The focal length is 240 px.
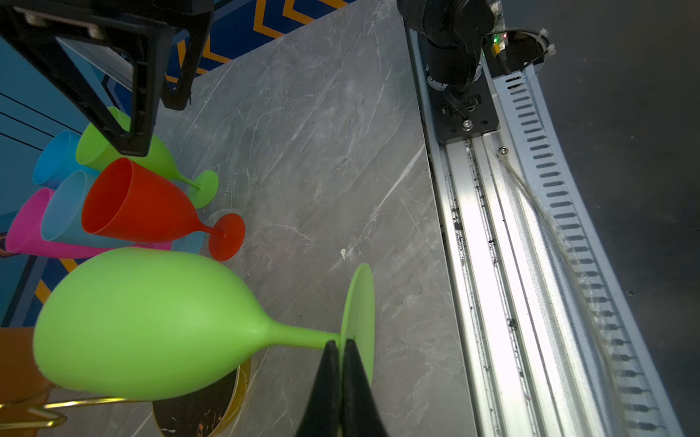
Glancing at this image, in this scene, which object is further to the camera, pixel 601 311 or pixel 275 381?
pixel 275 381

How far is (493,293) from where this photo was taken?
0.253 metres

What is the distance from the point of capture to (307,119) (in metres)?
0.426

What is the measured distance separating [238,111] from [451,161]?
424 mm

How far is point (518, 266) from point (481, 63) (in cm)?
25.8

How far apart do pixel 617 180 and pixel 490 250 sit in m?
0.132

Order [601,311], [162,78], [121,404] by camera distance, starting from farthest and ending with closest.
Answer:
[121,404] → [601,311] → [162,78]

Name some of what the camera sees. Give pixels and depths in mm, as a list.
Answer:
- green goblet (151, 321): 92 mm

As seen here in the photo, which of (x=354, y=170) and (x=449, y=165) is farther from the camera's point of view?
(x=354, y=170)

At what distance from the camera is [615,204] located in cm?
23.6

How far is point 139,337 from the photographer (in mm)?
91

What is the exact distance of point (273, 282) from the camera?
347 mm

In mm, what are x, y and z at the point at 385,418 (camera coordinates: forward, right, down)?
(249, 45, 195)

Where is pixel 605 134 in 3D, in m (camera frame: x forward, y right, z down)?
(0.258, 0.277, -0.078)

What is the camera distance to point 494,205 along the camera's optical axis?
27.7cm

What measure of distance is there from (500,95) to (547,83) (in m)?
0.050

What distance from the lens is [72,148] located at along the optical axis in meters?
0.352

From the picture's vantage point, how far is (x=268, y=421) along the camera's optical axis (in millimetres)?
290
